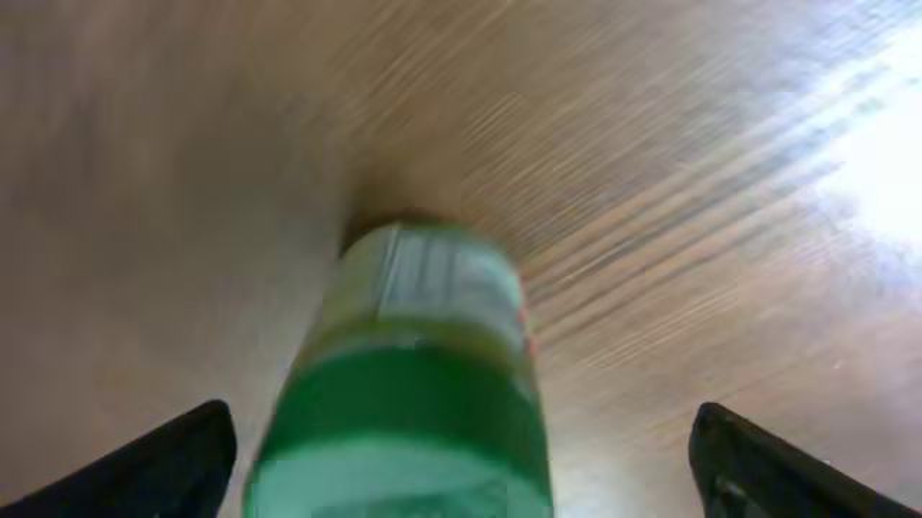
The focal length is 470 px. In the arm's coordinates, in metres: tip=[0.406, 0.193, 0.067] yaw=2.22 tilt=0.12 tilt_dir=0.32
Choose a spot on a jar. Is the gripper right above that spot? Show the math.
Jar: at (419, 389)
Going straight down, the gripper lands at: (455, 429)
Error right in the image ~ -0.008 m
Error up in the image ~ 0.008 m
Image right, in the arm's axes = (cos(yaw), sin(yaw)) = (cos(2.22), sin(2.22)) = (-0.605, 0.797)
Image up, in the arm's axes = (-sin(yaw), cos(yaw)) = (-0.797, -0.605)
Move = error right * image right + error up * image up = -0.008 * (-0.605, 0.797) + 0.008 * (-0.797, -0.605) = (-0.002, -0.011) m
Target = tip + move = (0.406, 0.193) + (-0.002, -0.011) = (0.404, 0.182) m
Length of the move = sqrt((-0.002)**2 + (-0.011)**2) = 0.011 m
Lined up (within 0.02 m)? 0.011 < 0.02, so yes
